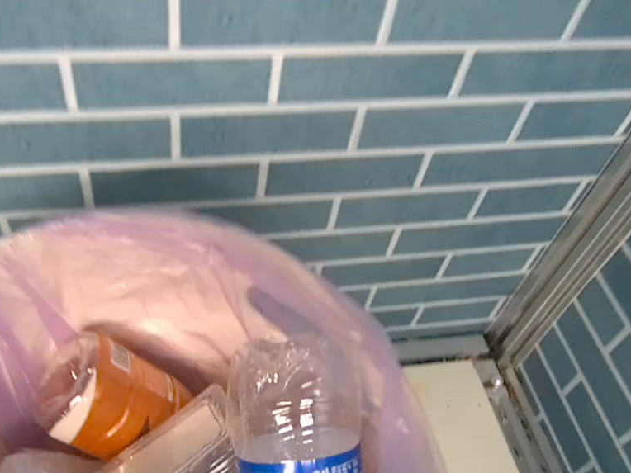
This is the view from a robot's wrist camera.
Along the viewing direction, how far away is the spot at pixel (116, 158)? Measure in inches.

About 14 in.

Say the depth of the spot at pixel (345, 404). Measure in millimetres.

About 271 mm.

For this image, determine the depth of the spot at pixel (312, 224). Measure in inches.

About 18 in.

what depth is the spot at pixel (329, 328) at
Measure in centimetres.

About 28 cm.

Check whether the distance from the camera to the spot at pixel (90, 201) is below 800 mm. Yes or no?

Yes.

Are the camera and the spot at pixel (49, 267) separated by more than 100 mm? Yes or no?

Yes.

